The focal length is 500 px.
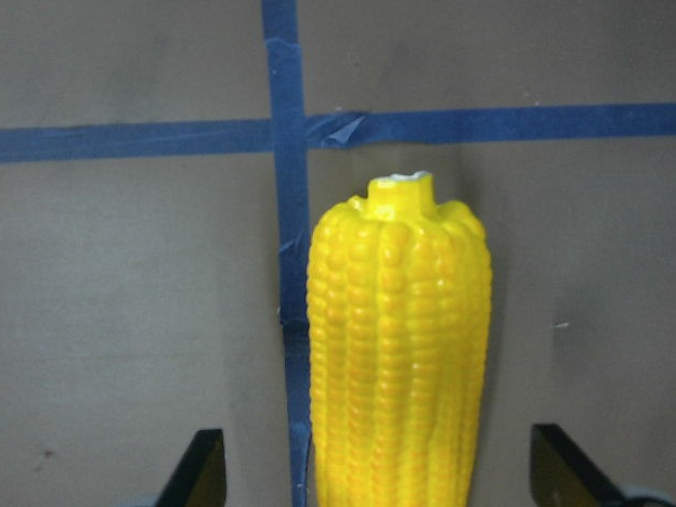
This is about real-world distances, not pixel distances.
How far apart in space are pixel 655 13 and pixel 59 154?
18.5cm

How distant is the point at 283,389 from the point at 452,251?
0.087m

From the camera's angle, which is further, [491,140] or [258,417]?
[258,417]

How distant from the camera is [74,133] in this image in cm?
15.3

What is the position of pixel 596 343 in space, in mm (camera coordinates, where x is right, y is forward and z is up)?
(91, 178, -32)

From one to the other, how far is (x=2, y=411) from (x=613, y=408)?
0.726 ft

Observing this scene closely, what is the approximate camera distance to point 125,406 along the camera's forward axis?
0.587 ft

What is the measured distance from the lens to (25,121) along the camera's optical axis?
15.2cm

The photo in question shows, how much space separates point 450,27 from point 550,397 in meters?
0.132

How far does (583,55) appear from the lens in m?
0.152

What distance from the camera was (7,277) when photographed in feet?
0.541

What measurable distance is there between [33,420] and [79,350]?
1.35 inches

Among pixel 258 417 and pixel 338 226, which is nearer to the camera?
pixel 338 226

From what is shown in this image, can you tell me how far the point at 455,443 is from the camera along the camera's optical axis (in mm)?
138

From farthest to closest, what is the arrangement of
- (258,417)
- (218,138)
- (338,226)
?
(258,417) → (218,138) → (338,226)

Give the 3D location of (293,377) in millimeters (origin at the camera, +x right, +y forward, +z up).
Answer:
(-16, 178, -44)

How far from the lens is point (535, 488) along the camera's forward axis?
0.465ft

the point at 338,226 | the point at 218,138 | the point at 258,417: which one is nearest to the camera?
the point at 338,226

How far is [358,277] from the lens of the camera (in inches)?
4.93

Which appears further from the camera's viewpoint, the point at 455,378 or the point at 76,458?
the point at 76,458

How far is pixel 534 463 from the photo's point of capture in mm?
142

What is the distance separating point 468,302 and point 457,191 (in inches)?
1.85

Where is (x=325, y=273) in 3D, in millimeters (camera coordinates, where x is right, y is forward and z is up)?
(-3, 132, -5)
